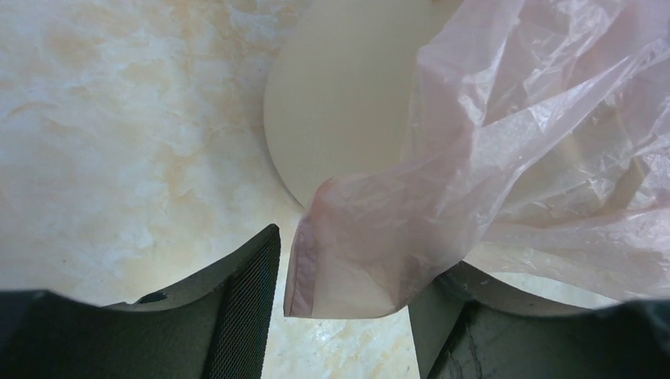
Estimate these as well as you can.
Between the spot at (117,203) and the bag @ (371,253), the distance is 8.1 inches.
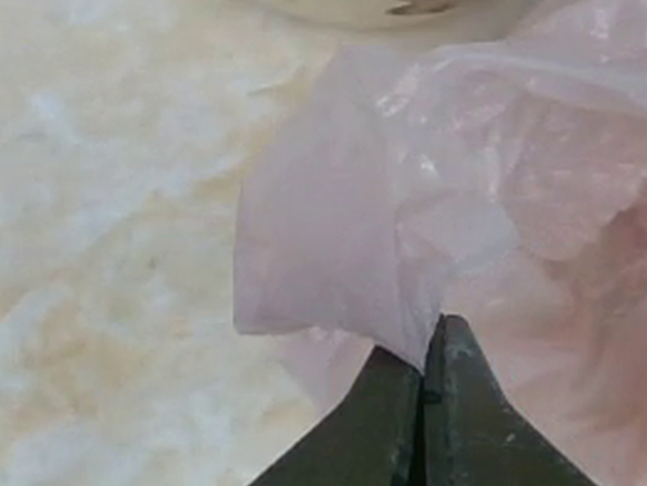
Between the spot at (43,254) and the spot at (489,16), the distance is 8.2 inches.
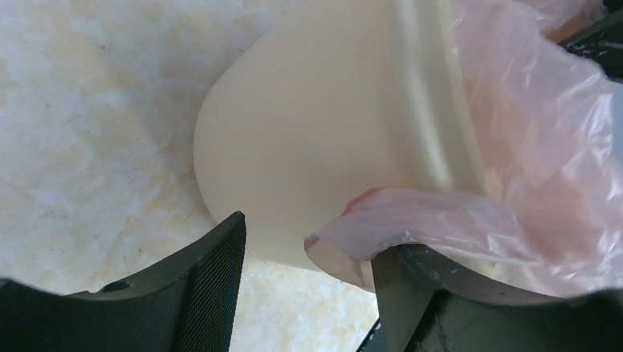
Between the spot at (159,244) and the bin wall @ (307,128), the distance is 7.2 inches.
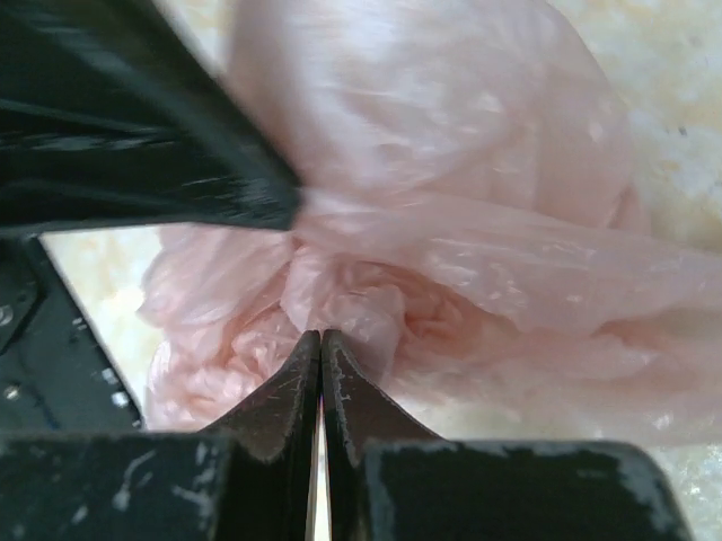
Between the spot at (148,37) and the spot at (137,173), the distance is 1.2 inches.
